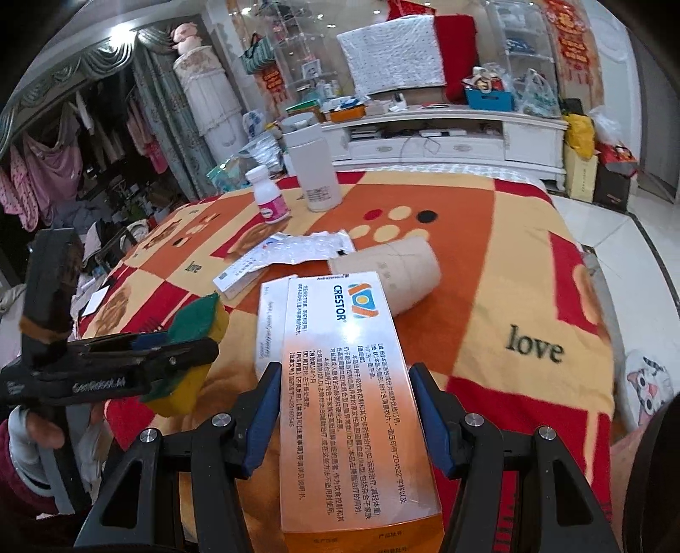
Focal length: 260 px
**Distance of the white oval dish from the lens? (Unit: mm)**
not found

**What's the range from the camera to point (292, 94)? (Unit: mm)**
1711 mm

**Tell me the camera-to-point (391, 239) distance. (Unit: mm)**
319 mm

